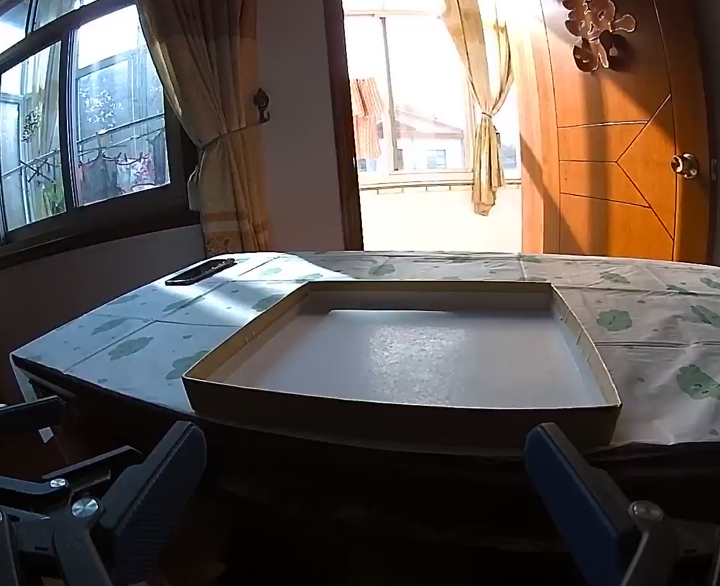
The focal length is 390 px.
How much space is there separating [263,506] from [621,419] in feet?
0.765

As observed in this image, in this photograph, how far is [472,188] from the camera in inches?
100.58

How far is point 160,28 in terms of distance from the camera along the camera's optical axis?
0.845 m

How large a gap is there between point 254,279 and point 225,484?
0.388 m

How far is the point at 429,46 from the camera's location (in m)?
2.251

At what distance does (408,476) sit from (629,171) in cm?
98.1

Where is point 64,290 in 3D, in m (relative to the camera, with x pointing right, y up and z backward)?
(-1.035, 0.024, -1.075)

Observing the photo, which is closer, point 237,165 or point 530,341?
point 530,341

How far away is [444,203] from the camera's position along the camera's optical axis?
2588 millimetres

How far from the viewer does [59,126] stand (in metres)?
1.023

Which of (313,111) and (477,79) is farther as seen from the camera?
(477,79)

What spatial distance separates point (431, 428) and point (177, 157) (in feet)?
3.859

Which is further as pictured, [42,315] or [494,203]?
[494,203]

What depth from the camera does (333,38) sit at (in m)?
1.040

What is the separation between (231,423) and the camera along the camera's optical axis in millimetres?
234

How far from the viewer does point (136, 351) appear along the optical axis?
351mm

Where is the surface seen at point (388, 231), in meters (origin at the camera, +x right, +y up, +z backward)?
(0.188, 0.416, -2.593)

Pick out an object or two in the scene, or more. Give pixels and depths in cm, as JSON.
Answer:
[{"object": "shallow empty box", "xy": [404, 422], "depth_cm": 19.9}]
